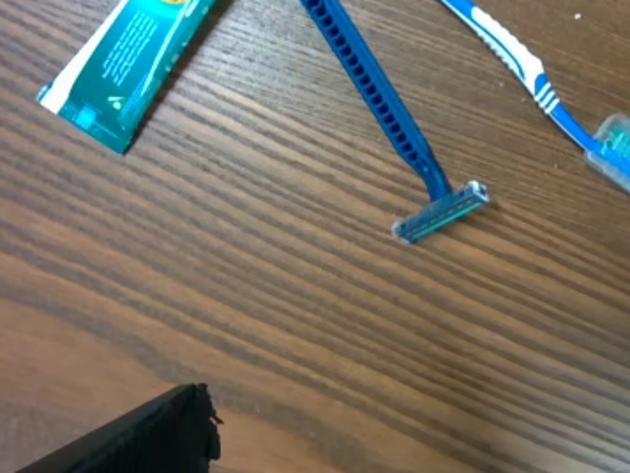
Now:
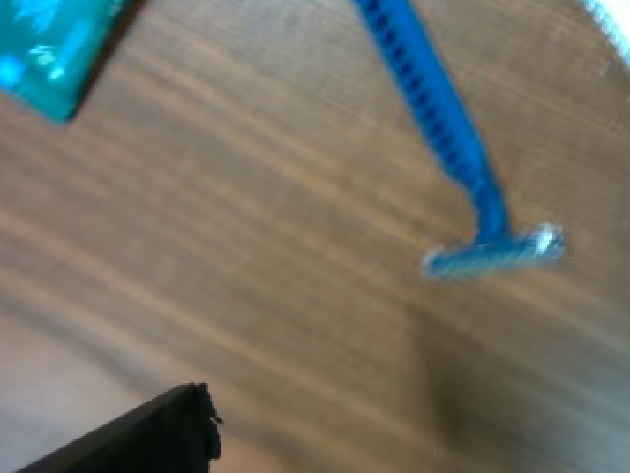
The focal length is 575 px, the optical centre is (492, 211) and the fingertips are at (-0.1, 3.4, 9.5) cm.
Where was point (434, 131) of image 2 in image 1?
[393, 130]
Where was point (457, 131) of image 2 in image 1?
[409, 129]
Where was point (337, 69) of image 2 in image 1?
[321, 101]
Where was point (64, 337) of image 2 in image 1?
[106, 333]
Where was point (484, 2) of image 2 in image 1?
[419, 46]
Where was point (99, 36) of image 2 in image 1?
[154, 88]
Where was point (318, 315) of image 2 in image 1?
[315, 286]
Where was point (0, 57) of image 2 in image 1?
[83, 107]
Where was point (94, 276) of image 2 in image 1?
[134, 274]
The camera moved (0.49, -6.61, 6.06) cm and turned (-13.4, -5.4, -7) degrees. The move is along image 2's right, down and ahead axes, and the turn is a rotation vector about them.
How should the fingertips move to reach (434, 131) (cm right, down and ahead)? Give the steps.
Same point in image 1: (393, 130)
Lens distortion: small
Without the rotation = (393, 130) rotated by (13.4, 5.4, 7) degrees = (463, -22)
Disparity in y = -22 − 131 = -153 px
Pixels from centre = -22 − 211 = -233 px
Depth = (focal length × move down − pixels from centre × move ahead) ÷ disparity = (575 × (-6.61) − (-233) × 6.06) ÷ (-153) = (-3800.75 − (-1411.98)) ÷ (-153) = -2388.77 ÷ (-153) = 15.6 cm
Right of the camera = (x − centre x) × depth ÷ focal length = (434 − 492) × 15.6 ÷ 575 = -1.6 cm
Down from the camera = (y − centre y) × depth ÷ focal length = (131 − 211) × 15.6 ÷ 575 = -2.2 cm
From the fingertips = (right, down, depth) − fingertips = (-1.6, -2.2, 15.6) − (-0.1, 3.4, 9.5) = (-1.5, -5.6, 6.1) cm
Between the fingers? no
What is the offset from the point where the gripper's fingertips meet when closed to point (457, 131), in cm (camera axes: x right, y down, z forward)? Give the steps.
Same point in image 1: (409, 129)
Lens distortion: small
Without the rotation = (409, 129) rotated by (13.4, 5.4, 7) degrees = (480, -21)
Disparity in y = -21 − 131 = -152 px
Pixels from centre = -21 − 211 = -232 px
Depth = (focal length × move down − pixels from centre × move ahead) ÷ disparity = (575 × (-6.61) − (-232) × 6.06) ÷ (-152) = (-3800.75 − (-1405.92)) ÷ (-152) = -2394.83 ÷ (-152) = 15.8 cm
Right of the camera = (x − centre x) × depth ÷ focal length = (457 − 492) × 15.8 ÷ 575 = -1.0 cm
Down from the camera = (y − centre y) × depth ÷ focal length = (131 − 211) × 15.8 ÷ 575 = -2.2 cm
From the fingertips = (right, down, depth) − fingertips = (-1.0, -2.2, 15.8) − (-0.1, 3.4, 9.5) = (-0.9, -5.6, 6.3) cm
Between the fingers? no
